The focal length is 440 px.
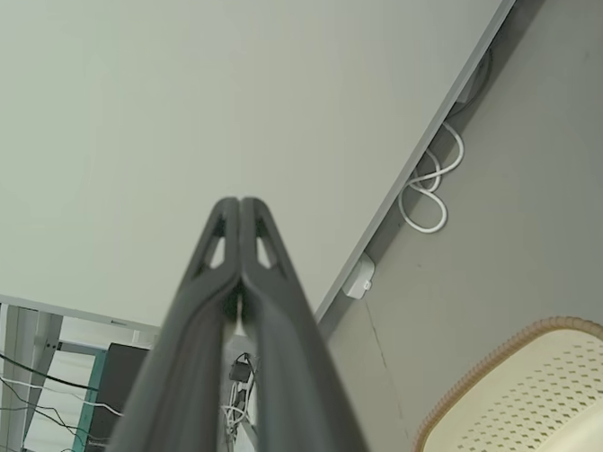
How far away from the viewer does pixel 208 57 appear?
0.643 meters

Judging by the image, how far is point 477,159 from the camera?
0.776 meters

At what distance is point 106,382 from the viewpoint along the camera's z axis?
1993 millimetres

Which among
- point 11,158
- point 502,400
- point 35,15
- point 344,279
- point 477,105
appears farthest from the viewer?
point 344,279

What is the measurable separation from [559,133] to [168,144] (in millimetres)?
588

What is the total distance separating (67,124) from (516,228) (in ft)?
2.334

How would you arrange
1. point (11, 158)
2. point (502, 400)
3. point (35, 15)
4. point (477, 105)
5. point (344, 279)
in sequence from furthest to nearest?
point (344, 279)
point (477, 105)
point (11, 158)
point (35, 15)
point (502, 400)

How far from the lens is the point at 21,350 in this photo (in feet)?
3.477

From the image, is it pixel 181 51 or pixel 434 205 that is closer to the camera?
pixel 181 51

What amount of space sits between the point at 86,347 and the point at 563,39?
2272mm

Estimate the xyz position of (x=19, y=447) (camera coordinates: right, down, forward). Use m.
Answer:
(-1.011, 0.801, 1.496)

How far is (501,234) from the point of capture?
69.9 cm

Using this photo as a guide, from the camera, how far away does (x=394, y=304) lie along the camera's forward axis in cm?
90.3

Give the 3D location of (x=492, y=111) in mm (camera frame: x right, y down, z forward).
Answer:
(319, -194, 769)

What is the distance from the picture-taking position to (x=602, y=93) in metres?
0.593

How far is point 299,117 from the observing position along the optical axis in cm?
73.2

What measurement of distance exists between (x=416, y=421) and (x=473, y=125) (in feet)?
1.689

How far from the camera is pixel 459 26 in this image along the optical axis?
2.263ft

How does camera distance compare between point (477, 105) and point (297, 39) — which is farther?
point (477, 105)

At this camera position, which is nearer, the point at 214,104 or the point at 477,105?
the point at 214,104

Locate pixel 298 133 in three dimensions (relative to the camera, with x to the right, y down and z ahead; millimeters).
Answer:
(-6, -159, 749)

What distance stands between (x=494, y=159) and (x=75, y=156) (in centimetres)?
69.6

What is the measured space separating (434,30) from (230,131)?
0.360m
